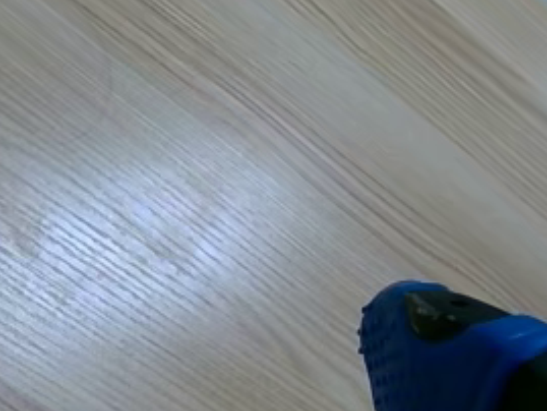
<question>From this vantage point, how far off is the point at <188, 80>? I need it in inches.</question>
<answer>approx. 15.2 in</answer>
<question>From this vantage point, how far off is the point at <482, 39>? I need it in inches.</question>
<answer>approx. 20.4 in</answer>
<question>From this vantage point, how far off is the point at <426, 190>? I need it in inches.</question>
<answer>approx. 17.7 in</answer>
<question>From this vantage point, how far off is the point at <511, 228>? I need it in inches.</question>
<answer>approx. 18.7 in</answer>
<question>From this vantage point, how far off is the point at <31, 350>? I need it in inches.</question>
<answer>approx. 11.8 in</answer>
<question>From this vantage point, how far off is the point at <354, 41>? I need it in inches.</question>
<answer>approx. 18.0 in</answer>
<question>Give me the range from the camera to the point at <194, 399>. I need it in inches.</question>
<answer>approx. 13.0 in</answer>
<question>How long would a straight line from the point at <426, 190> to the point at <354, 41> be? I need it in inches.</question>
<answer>approx. 3.5 in</answer>
